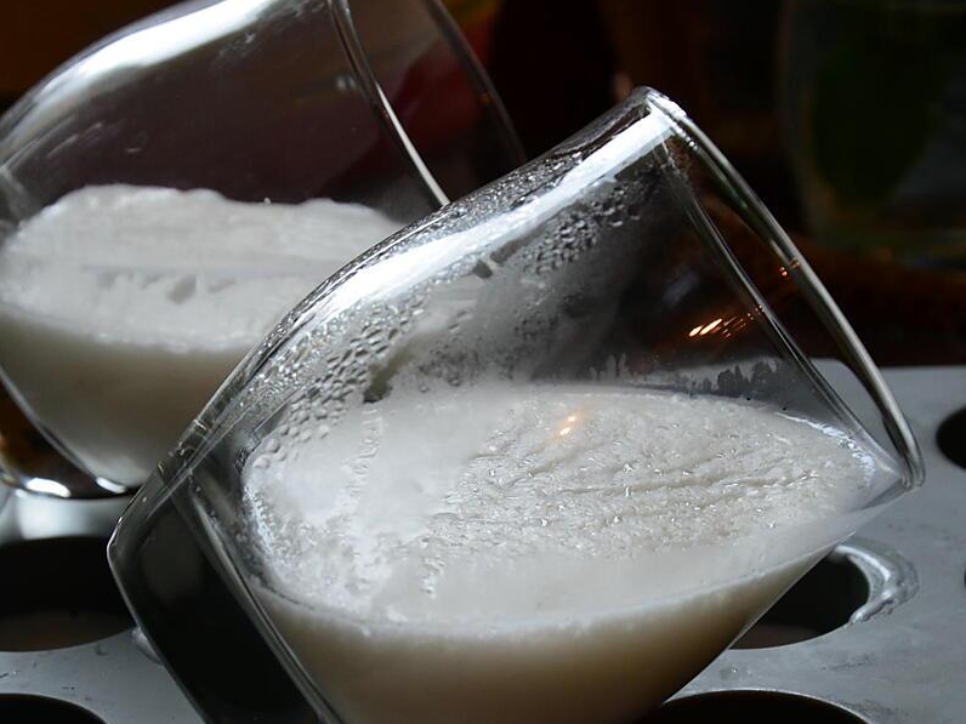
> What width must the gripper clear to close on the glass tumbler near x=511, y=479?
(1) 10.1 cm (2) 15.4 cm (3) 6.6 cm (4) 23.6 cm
3
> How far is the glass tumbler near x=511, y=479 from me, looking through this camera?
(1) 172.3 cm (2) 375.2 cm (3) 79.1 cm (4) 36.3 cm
4
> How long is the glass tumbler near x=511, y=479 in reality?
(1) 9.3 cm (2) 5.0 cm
1
